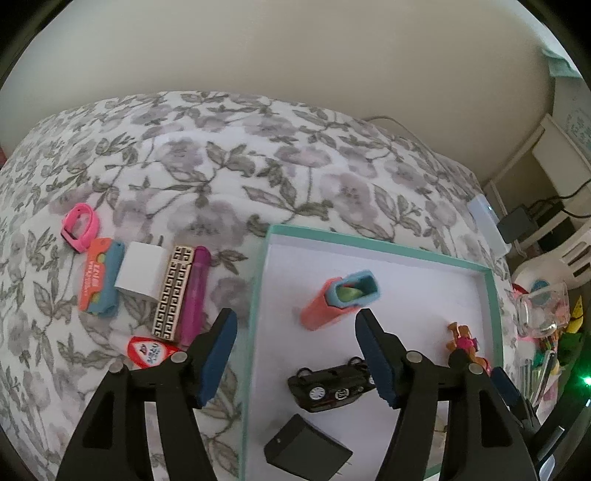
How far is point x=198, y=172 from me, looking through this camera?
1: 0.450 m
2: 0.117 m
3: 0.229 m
3

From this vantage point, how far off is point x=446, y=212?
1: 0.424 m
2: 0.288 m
2

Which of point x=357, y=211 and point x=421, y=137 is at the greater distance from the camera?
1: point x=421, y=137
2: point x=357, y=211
1

